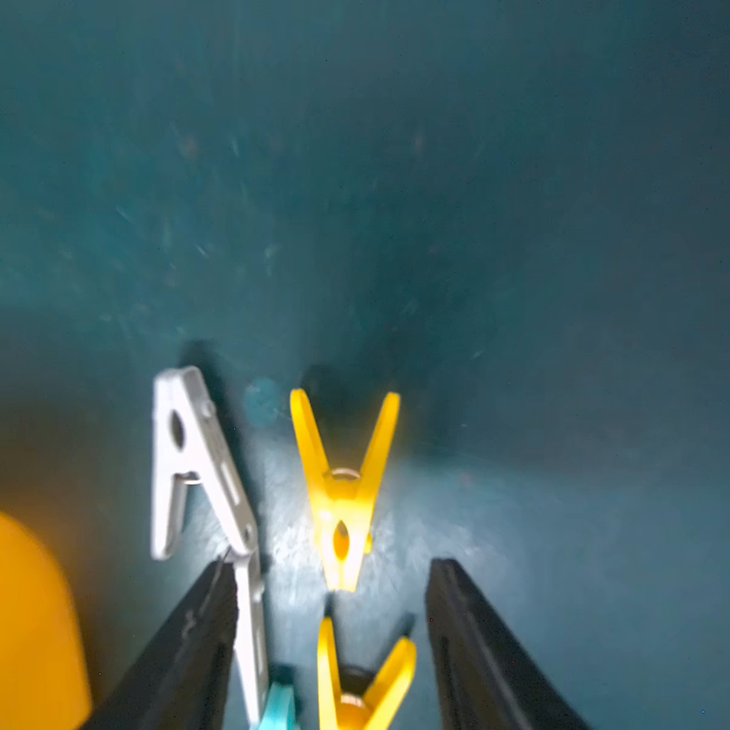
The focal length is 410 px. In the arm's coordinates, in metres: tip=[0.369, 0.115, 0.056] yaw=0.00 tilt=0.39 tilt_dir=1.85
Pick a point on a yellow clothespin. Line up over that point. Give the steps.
Yellow clothespin: at (340, 490)
Going straight down, the gripper lands at: (338, 539)
Error right in the picture ≈ 0.000 m
Error up in the picture ≈ 0.013 m
Picture right, in the arm's axes = (cos(yaw), sin(yaw)) = (cos(0.00), sin(0.00)) = (1.000, 0.000)
Picture up, in the arm's axes = (-sin(yaw), cos(yaw)) = (0.000, 1.000)
Move = error right × picture right + error up × picture up = 0.000 × (1.000, 0.000) + 0.013 × (0.000, 1.000) = (0.000, 0.013) m
Target = tip + move = (0.369, 0.115) + (0.000, 0.013) = (0.369, 0.128) m
Distance to move = √(0.000² + 0.013²) = 0.013 m
Lined up before the move (within 0.02 m)? 0.013 < 0.02, so yes
